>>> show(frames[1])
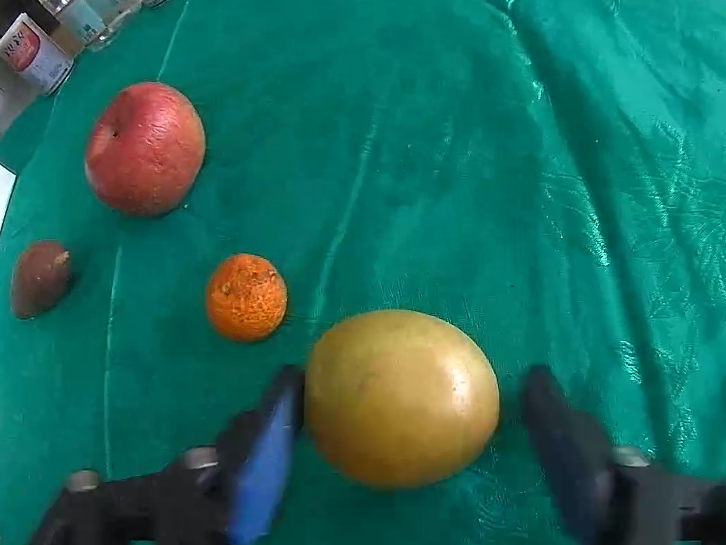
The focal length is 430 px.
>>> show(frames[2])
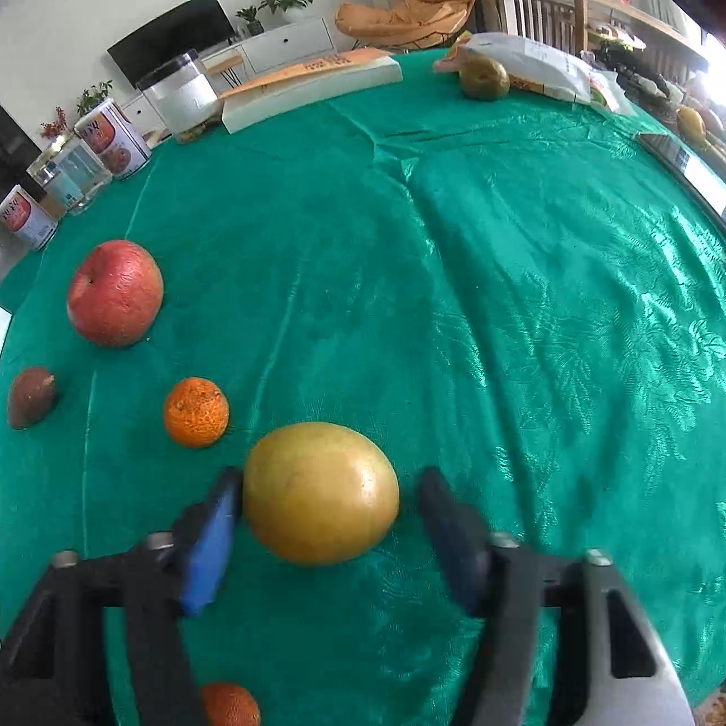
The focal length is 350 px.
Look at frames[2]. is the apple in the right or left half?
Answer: Left
